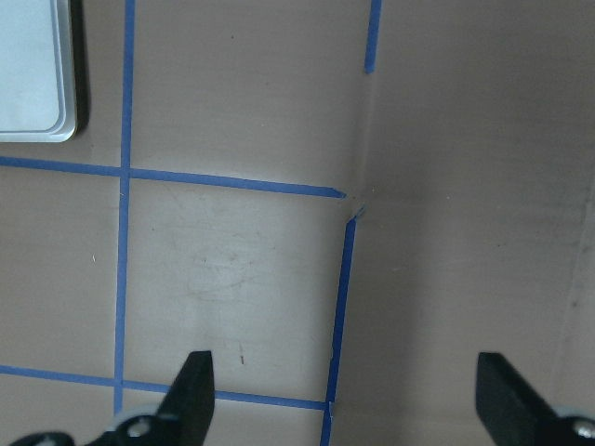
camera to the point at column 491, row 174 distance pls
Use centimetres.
The point at column 491, row 174 sits about 44 cm away.
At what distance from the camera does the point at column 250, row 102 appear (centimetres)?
It's 43 cm away.
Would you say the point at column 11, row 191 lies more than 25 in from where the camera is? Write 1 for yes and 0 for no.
0
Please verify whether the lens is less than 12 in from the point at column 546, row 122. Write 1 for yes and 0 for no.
0
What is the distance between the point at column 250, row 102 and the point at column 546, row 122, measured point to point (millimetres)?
That's roughly 294 mm.
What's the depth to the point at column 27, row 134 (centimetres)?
It's 41 cm away.
